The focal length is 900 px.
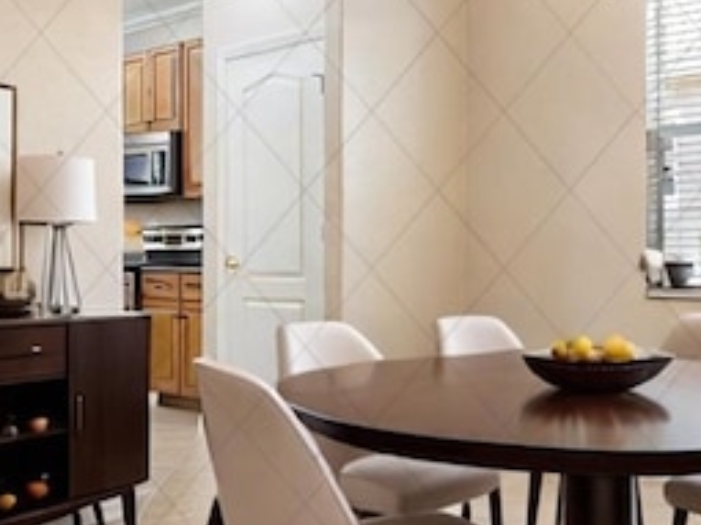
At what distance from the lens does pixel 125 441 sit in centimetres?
310

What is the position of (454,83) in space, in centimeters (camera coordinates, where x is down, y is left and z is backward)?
(-97, -58, -489)

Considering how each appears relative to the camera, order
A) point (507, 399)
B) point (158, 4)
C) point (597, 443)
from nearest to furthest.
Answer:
point (597, 443) → point (507, 399) → point (158, 4)

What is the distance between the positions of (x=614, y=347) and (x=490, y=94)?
3.06 meters

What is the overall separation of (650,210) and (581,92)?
695 mm

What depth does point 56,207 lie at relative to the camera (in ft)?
9.78

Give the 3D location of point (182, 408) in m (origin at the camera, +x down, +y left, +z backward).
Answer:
(0.97, 1.09, -6.11)

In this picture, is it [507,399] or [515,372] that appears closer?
[507,399]

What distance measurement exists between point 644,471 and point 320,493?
0.49 metres

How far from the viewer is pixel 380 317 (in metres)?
4.52

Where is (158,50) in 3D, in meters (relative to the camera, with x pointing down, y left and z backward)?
(-1.45, 1.30, -6.36)

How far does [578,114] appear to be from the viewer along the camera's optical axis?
4428 millimetres

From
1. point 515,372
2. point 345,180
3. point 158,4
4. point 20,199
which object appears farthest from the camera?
point 158,4

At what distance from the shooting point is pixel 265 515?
57.4 inches

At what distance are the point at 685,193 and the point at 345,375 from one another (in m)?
2.56

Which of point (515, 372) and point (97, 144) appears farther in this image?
point (97, 144)

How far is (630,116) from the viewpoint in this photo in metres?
4.23

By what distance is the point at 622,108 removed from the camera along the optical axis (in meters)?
4.26

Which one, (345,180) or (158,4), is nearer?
(345,180)

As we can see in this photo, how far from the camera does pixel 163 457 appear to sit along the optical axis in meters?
4.61

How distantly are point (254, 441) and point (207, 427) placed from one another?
6.5 inches

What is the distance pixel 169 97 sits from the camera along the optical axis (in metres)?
6.28

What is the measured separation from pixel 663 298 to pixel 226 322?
260 cm
